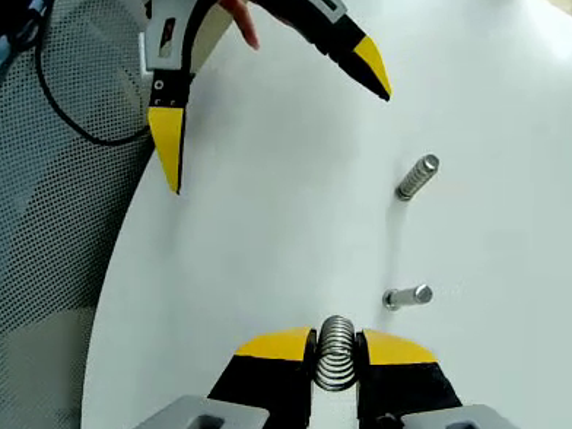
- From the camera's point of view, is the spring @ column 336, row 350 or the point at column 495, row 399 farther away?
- the point at column 495, row 399
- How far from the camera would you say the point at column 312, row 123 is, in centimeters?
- about 27.0 cm
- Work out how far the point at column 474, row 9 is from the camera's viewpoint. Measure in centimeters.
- about 35.3 cm
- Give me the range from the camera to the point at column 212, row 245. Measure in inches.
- about 9.2 in
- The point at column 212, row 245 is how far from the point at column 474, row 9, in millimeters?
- about 519 mm
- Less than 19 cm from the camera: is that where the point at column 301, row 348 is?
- yes
